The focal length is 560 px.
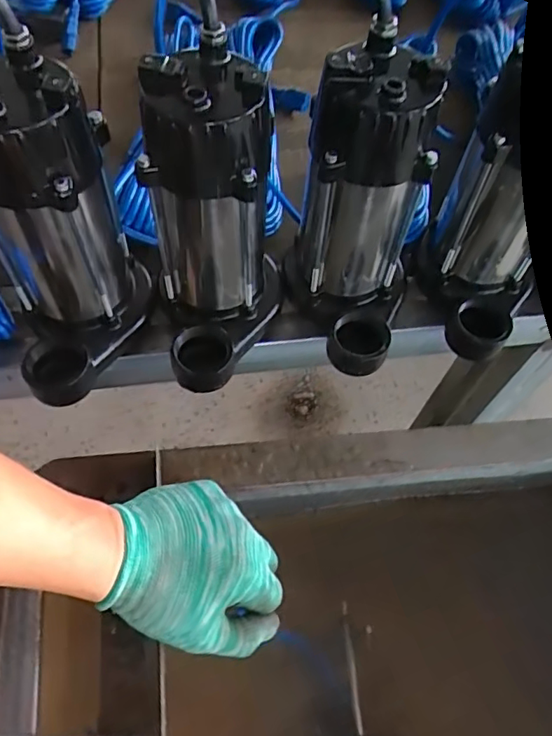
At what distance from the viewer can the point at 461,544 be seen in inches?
24.31

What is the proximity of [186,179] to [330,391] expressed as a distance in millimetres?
1093

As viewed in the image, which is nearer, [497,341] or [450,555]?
[497,341]

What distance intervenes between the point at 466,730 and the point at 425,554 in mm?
166

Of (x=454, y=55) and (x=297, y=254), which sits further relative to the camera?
(x=454, y=55)

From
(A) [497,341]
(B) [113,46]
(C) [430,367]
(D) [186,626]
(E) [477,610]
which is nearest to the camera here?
(D) [186,626]

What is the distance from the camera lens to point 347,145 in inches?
15.88

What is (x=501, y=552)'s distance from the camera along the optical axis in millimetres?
609

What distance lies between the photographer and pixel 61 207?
15.23 inches

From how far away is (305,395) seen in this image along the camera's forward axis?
4.739 feet

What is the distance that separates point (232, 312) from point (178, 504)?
20.2cm

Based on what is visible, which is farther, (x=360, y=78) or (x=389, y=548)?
(x=389, y=548)

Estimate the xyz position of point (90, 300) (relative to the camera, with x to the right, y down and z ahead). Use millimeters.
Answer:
(-162, -59, 489)

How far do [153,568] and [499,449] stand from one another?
33.3 centimetres

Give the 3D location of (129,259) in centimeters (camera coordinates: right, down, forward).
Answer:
(-14.5, -10.7, 55.0)

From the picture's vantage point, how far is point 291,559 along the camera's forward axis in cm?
60.9

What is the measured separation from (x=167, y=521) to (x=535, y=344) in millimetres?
476

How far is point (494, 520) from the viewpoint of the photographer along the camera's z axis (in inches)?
24.27

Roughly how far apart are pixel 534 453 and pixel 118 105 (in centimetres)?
63.1

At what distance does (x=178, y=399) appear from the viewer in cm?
140.3

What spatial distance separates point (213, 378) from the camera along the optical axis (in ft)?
1.60

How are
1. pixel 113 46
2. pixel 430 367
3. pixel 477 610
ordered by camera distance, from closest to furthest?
pixel 477 610, pixel 113 46, pixel 430 367

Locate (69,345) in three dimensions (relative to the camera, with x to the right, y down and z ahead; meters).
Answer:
(-0.185, -0.020, 0.500)
